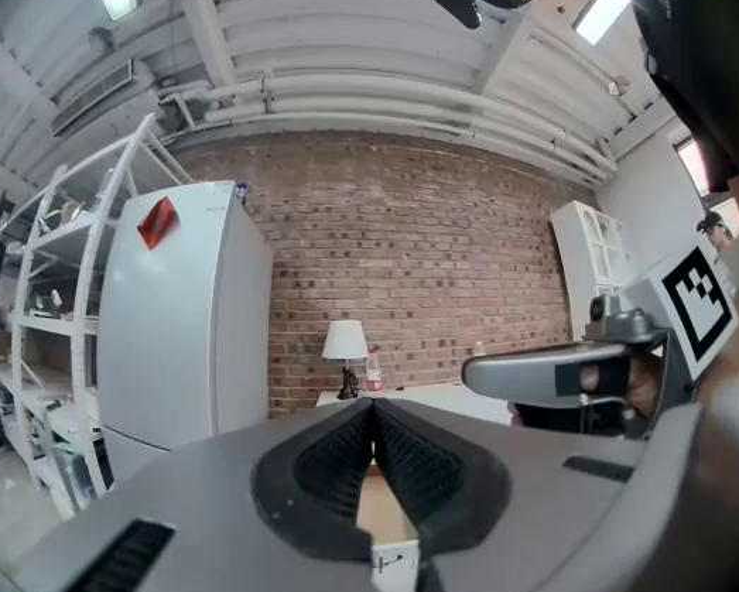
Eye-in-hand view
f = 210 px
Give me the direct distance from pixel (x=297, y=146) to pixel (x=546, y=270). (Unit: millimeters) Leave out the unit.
2070

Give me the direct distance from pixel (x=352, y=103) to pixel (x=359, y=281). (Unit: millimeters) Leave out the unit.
1193

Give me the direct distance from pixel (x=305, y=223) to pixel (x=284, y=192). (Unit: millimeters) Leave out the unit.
276

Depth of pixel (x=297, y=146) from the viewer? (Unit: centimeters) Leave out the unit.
129.4

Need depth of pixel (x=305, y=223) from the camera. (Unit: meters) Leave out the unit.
1.193

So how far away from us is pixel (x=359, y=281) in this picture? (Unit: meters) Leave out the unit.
1.172

